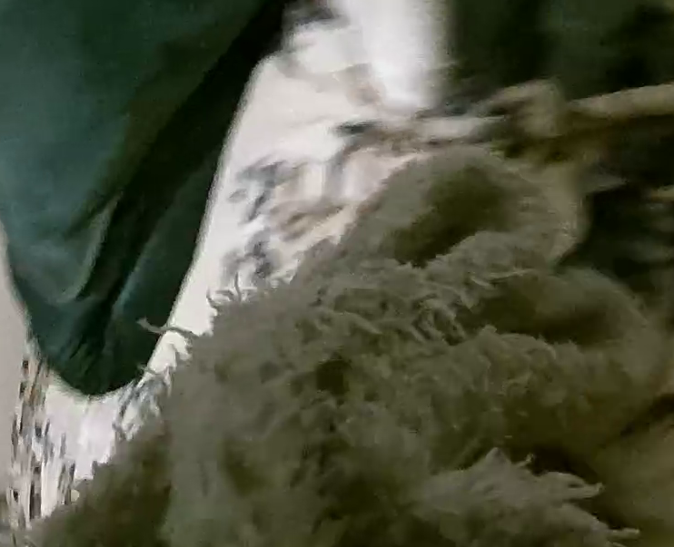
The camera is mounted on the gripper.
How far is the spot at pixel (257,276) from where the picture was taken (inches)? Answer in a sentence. The spot at pixel (257,276) sits 18.1 in from the camera.
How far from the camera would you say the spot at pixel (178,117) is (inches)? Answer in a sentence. The camera sees the spot at pixel (178,117) at a depth of 19.6 in.
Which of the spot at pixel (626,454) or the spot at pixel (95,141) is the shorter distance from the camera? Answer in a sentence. Measured from the camera, the closer of the spot at pixel (626,454) and the spot at pixel (95,141) is the spot at pixel (626,454).
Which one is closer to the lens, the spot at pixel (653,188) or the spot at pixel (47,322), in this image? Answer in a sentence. When the spot at pixel (653,188) and the spot at pixel (47,322) are compared by distance to the camera, the closer is the spot at pixel (653,188).
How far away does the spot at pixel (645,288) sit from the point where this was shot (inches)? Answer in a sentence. Measured from the camera, the spot at pixel (645,288) is 7.9 in away.
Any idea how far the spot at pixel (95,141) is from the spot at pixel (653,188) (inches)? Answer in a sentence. Measured in 3D, the distance from the spot at pixel (95,141) to the spot at pixel (653,188) is 17.1 in.
